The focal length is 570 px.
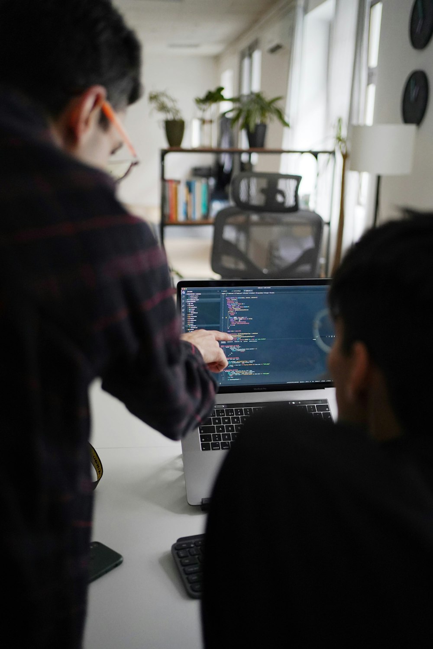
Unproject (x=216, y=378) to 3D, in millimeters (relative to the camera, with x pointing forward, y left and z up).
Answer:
(1218, 0, -116)

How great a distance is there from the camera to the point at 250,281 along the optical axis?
3.90ft

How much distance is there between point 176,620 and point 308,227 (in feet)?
8.71

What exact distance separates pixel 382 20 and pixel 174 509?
147 inches

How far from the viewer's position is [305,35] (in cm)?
514

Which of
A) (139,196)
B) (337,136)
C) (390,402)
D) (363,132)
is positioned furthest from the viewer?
(139,196)

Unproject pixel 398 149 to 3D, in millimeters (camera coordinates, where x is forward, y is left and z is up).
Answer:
(2971, -953, 914)

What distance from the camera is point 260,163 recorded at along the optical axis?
282 inches

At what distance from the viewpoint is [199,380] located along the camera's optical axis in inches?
30.0

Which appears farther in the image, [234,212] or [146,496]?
[234,212]

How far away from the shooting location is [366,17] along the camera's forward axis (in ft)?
12.9

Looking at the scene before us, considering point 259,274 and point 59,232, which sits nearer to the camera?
point 59,232

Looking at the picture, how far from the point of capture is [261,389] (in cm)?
123

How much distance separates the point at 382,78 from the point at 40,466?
3.90 meters

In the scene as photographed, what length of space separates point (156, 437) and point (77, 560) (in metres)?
0.73

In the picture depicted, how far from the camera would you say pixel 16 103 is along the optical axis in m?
0.57

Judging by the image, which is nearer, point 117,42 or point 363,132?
point 117,42

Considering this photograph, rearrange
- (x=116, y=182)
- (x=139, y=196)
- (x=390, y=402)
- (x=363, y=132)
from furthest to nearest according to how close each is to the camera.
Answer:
(x=139, y=196) → (x=363, y=132) → (x=116, y=182) → (x=390, y=402)

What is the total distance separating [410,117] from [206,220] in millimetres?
1645

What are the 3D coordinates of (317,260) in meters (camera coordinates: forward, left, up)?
(3.19, -0.57, 0.36)

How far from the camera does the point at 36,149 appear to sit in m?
0.54

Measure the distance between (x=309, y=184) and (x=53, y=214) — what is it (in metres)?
5.05

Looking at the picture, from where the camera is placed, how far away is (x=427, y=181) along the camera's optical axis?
3203 millimetres
